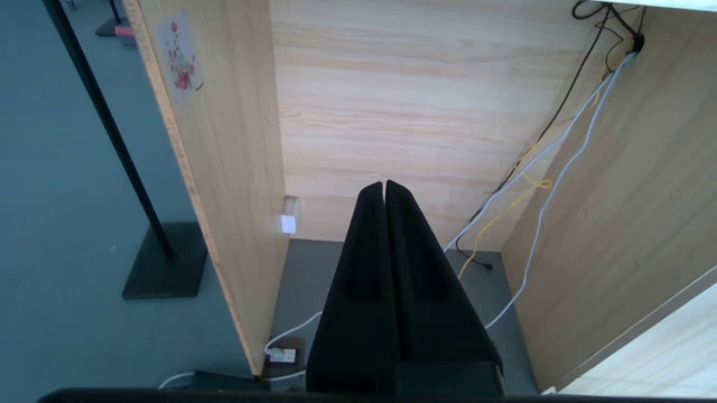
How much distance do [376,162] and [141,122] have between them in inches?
43.05

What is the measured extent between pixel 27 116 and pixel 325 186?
132.0cm

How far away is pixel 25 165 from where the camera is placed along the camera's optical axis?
1.364 metres

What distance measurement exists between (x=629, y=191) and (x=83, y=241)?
1475mm

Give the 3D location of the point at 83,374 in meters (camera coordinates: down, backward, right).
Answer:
(0.410, -0.966, -0.701)

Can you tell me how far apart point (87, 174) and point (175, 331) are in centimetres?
72.7

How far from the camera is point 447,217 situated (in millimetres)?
1206

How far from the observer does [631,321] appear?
0.745m

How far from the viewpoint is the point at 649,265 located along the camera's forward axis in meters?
0.713

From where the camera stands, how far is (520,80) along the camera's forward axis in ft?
2.842

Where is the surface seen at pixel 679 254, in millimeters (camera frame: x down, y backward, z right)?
(73, -657, 544)

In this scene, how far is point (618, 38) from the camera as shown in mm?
783

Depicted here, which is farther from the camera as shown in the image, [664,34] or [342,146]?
[342,146]

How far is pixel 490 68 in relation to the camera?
0.849 meters

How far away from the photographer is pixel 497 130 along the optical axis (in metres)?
0.966

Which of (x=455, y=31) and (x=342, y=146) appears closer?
(x=455, y=31)

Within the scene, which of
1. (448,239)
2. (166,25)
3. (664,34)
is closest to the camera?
(166,25)

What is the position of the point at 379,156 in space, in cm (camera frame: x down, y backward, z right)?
(-15.0, -102.8, 5.1)

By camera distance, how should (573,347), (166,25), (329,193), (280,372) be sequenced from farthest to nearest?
(329,193)
(280,372)
(573,347)
(166,25)

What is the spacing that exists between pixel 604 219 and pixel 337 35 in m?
0.696

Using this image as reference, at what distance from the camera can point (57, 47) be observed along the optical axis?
1804 mm

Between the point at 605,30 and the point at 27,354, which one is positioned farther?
the point at 27,354

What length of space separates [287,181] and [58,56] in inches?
59.58
